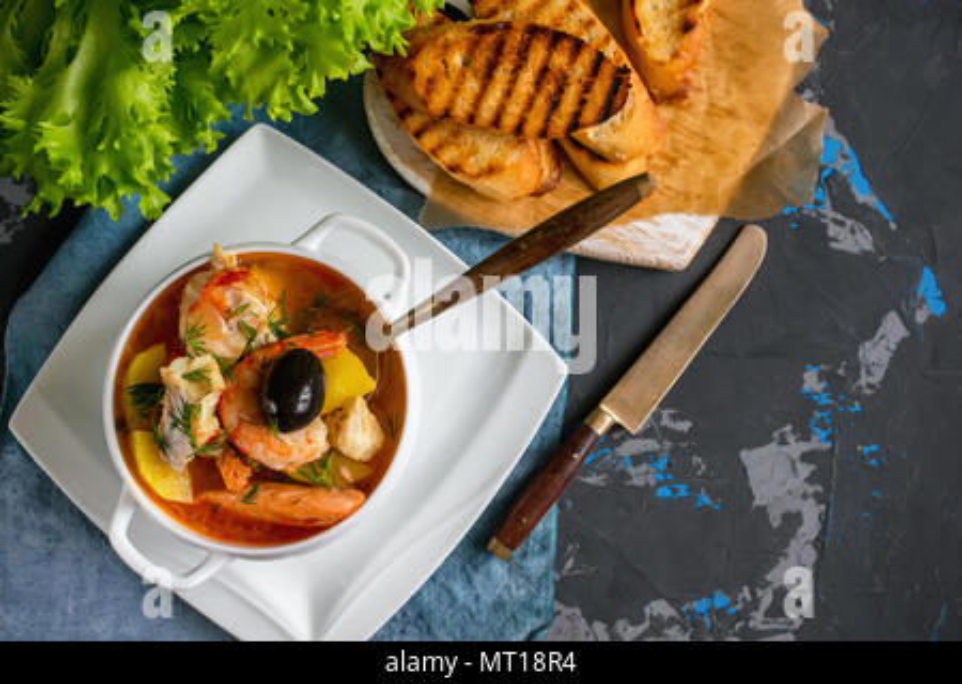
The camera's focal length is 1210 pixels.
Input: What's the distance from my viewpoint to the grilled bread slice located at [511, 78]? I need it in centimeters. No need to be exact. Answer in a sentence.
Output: I'd say 60 centimetres.
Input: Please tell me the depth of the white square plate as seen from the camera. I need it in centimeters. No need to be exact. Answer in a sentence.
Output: Its depth is about 62 centimetres.
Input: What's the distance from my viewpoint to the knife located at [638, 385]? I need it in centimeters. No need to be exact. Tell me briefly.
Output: 65 centimetres.
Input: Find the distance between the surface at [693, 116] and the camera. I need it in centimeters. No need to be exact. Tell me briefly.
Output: 65 centimetres.
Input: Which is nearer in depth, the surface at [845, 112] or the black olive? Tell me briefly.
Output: the black olive
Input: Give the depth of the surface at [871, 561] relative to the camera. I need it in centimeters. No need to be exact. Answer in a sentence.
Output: I'd say 68 centimetres.
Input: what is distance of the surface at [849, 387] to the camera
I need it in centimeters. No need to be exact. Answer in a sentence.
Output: The camera is 68 centimetres from the surface at [849, 387].
